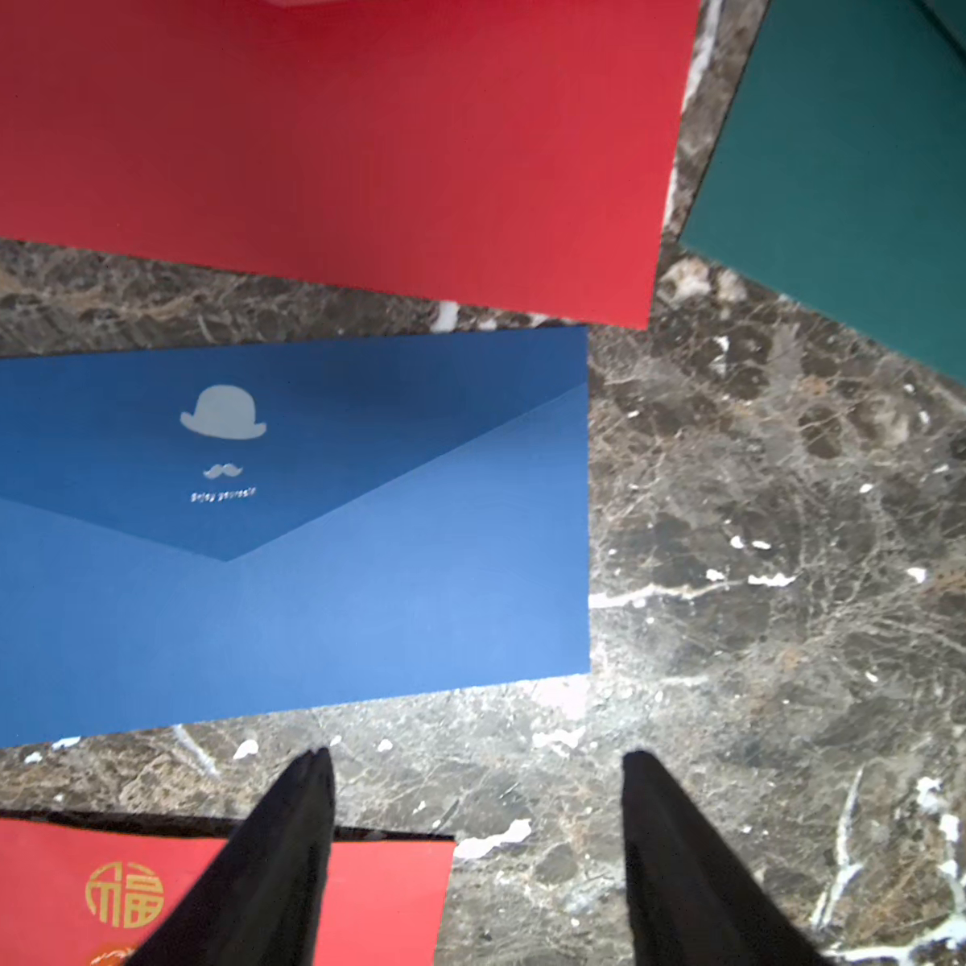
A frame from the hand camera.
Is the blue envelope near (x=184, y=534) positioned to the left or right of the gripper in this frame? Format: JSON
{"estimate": "left"}
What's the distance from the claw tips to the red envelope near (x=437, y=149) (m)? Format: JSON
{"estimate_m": 0.147}
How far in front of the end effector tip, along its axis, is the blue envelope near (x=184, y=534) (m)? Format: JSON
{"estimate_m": 0.069}
